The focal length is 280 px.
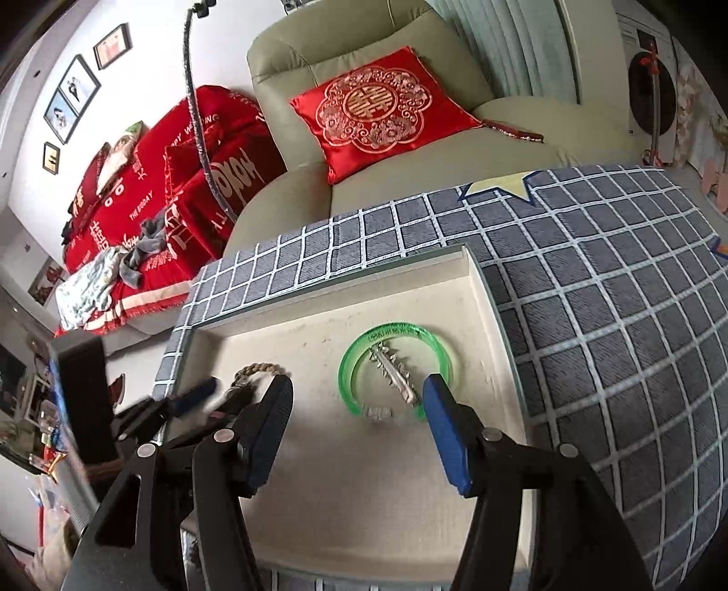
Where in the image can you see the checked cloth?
[614,318]

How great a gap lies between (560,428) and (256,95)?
1.170 metres

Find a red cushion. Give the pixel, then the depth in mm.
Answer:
[382, 109], 565 mm

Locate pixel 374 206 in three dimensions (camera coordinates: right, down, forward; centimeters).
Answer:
(2.1, -12.5, 32.1)

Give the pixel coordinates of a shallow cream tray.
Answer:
(478,291)

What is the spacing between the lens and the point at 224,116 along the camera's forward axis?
965 mm

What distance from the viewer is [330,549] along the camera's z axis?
132 mm

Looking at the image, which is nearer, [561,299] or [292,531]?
[292,531]

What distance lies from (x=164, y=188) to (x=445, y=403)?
165.3 cm

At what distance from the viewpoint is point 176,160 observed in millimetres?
697

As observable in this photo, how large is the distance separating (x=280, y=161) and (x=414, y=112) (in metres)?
0.769

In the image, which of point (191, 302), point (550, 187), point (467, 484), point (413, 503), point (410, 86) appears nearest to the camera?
point (467, 484)

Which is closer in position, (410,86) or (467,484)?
(467,484)

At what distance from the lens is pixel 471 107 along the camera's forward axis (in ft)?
2.154

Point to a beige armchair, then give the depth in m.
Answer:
(410,173), 0.512 m

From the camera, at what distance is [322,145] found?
0.652 m

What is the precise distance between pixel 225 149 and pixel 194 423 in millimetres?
1046

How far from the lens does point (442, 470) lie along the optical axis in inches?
5.55

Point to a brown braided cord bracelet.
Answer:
(255, 368)

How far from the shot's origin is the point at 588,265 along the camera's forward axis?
0.553 feet

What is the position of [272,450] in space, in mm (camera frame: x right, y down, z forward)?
(-28, 47, 82)

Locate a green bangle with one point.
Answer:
(351, 364)

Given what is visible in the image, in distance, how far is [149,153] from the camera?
1025 millimetres
